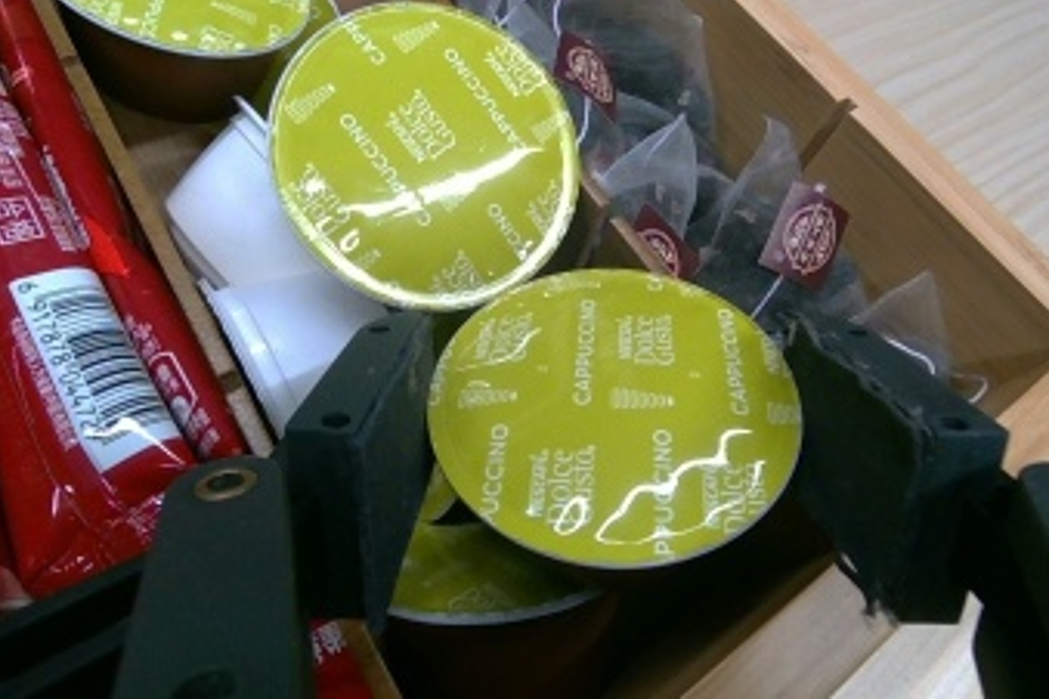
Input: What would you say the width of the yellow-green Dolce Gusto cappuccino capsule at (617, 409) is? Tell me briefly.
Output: 4.5 centimetres
